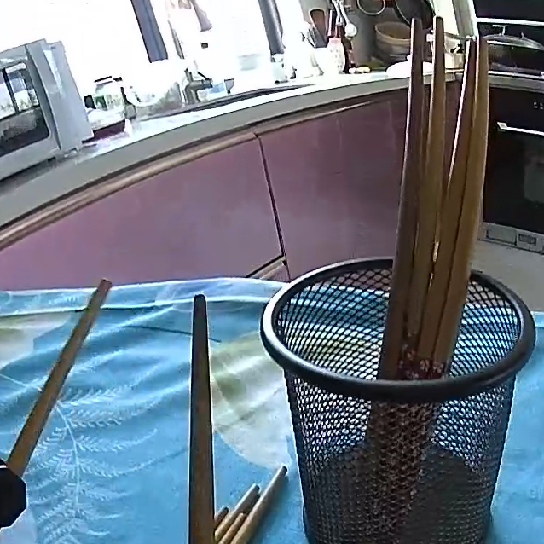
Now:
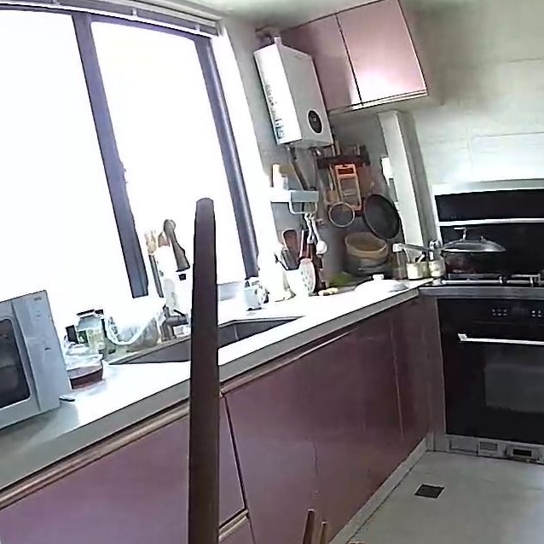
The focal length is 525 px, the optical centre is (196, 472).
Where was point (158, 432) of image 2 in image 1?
[185, 166]
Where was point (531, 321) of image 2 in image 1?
out of view
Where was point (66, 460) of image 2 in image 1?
[88, 187]
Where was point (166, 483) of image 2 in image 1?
[198, 218]
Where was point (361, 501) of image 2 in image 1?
hidden
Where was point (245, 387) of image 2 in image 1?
[279, 132]
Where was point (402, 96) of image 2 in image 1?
out of view
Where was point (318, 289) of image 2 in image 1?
[348, 68]
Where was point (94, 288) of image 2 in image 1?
[109, 53]
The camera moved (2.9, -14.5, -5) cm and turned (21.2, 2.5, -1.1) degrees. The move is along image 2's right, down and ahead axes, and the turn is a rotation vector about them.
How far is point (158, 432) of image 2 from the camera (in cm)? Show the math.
In image 1: (185, 166)
Lens distortion: too large to triangulate
Estimated depth ≈ 105.6 cm
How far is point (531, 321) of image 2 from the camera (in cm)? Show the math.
In image 1: out of view, so can't triangulate
Estimated depth ≈ 173.4 cm
